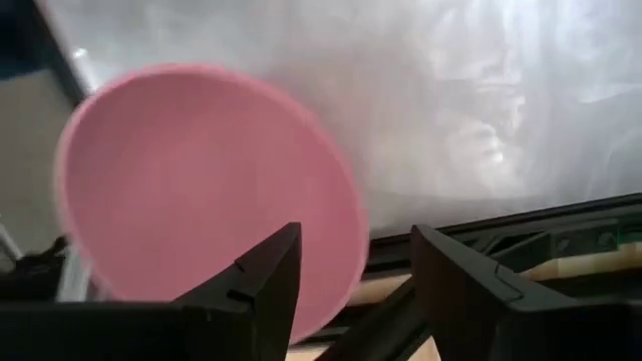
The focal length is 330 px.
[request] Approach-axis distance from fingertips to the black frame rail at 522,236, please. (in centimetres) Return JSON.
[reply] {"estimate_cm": 5.3}
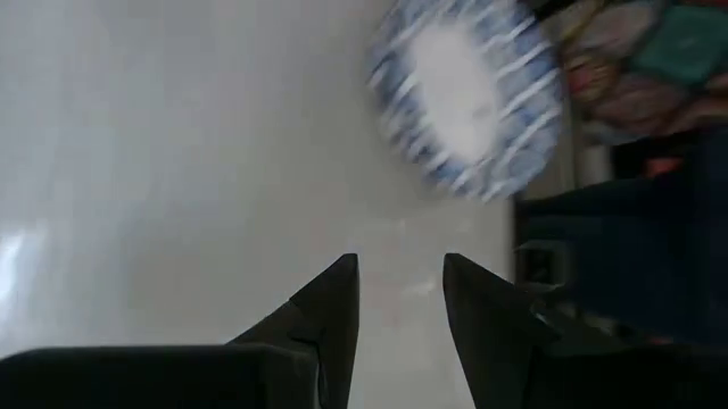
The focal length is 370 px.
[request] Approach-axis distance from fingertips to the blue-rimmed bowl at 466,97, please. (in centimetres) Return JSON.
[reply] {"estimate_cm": 26.6}
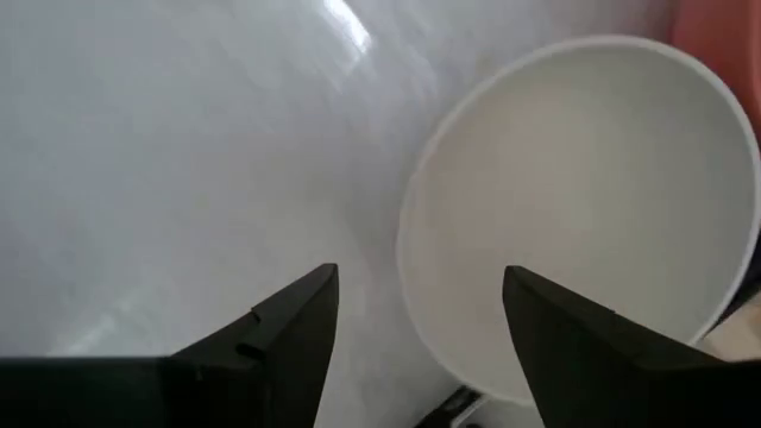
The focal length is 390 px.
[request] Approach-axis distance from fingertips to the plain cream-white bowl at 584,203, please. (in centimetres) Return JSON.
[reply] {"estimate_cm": 9.2}
